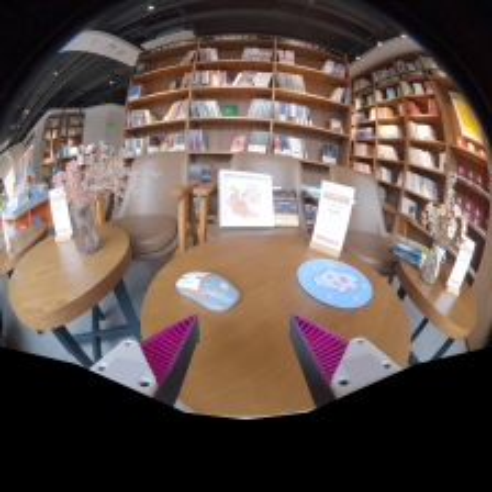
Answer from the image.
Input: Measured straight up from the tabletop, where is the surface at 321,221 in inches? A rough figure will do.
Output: 4 inches
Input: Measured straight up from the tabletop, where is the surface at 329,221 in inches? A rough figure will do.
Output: 4 inches
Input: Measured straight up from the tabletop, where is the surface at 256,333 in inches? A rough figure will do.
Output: 0 inches
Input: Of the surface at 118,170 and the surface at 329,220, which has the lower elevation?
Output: The surface at 329,220
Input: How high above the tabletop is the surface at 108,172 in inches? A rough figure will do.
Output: 9 inches
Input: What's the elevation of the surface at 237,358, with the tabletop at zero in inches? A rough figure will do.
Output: 0 inches
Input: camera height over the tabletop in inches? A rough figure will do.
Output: 10 inches
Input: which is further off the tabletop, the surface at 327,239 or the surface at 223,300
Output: The surface at 327,239
